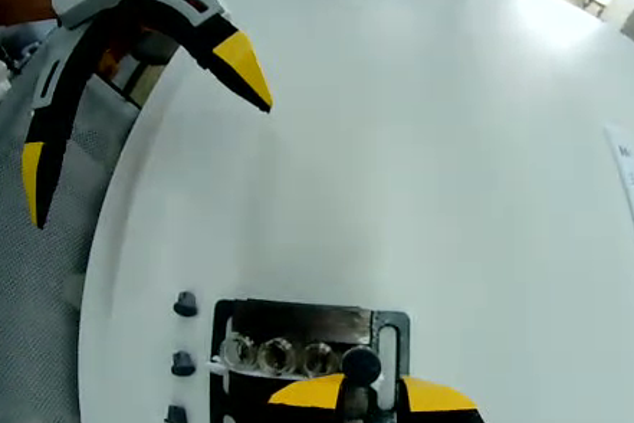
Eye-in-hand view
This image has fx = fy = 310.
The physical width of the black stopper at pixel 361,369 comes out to 2cm.
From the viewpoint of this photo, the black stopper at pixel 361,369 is 13cm away.
